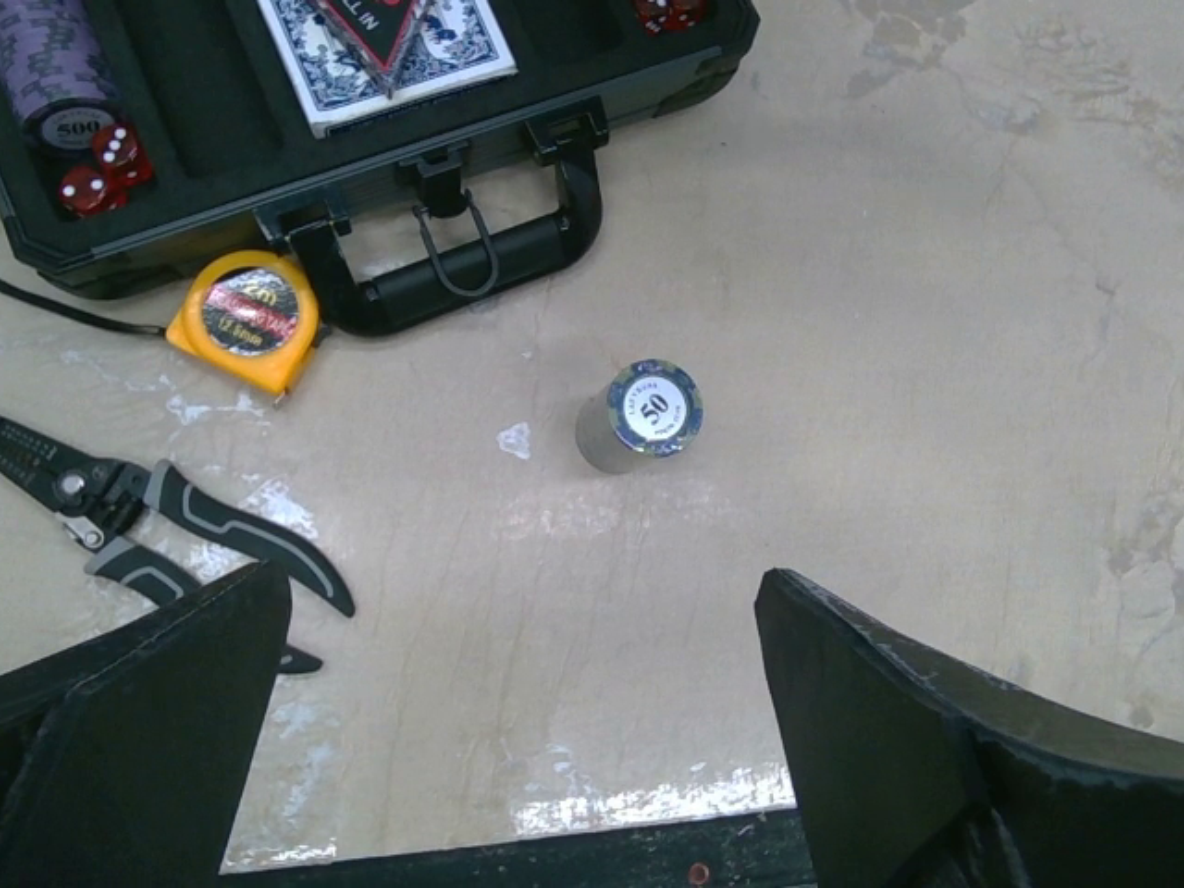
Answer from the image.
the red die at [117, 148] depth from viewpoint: 31.7 cm.
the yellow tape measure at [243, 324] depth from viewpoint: 34.3 cm.
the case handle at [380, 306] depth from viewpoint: 35.2 cm.
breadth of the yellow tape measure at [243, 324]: 5.6 cm.
